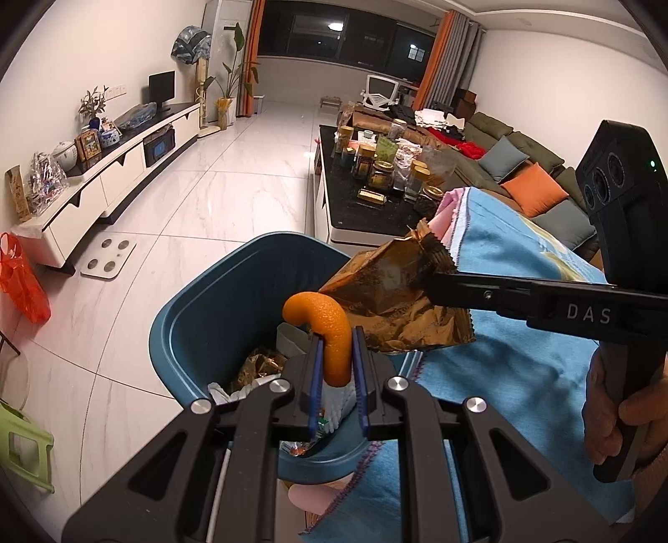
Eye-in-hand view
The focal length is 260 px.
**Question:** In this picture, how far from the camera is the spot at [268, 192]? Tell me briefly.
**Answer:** Roughly 158.6cm from the viewpoint.

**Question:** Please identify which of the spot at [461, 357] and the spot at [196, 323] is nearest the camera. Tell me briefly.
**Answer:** The spot at [461, 357] is the nearer one.

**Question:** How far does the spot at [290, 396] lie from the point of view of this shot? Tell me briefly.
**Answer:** About 7.5cm.

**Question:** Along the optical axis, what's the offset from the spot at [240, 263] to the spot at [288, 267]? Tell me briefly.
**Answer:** Around 4.2cm, I think.

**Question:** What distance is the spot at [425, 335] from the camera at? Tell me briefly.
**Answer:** Approximately 14.2cm.

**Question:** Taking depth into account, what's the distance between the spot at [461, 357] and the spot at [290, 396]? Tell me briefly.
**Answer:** Estimated: 11.1cm.

